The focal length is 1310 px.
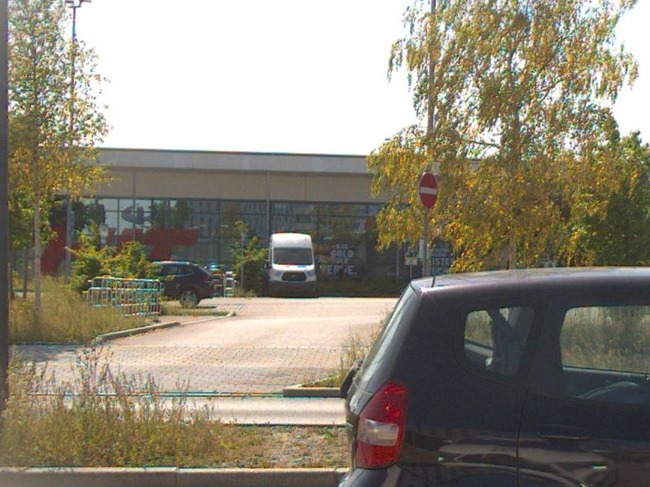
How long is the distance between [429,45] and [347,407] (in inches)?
783

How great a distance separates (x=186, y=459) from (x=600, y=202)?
52.3 ft

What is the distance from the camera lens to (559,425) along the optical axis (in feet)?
16.3

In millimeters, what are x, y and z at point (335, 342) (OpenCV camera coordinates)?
(52, 446, 6158)

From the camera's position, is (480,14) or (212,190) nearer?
(480,14)

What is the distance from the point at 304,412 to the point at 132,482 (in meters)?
3.83

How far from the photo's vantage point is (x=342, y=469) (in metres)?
5.00

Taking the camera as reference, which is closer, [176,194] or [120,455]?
[120,455]

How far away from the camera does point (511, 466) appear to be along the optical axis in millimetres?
4955

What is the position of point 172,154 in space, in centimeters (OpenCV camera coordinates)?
(-728, -407, 6416)

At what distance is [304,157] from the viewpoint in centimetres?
6436

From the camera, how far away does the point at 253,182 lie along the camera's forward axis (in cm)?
6876

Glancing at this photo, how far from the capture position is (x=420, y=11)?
25355 mm

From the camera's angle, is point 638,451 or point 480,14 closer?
point 638,451

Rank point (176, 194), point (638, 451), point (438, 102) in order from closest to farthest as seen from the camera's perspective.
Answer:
1. point (638, 451)
2. point (438, 102)
3. point (176, 194)

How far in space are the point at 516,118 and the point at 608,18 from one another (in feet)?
8.91

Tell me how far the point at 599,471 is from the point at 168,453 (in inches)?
192

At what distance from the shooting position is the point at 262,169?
64.3m

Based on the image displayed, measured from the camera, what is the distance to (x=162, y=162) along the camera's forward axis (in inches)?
2526

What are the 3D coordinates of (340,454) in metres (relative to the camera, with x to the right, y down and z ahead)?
(0.06, 0.78, 5.07)

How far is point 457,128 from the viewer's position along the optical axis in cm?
2330

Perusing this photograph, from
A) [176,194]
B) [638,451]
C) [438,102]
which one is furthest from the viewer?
[176,194]

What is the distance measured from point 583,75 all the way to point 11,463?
56.8ft
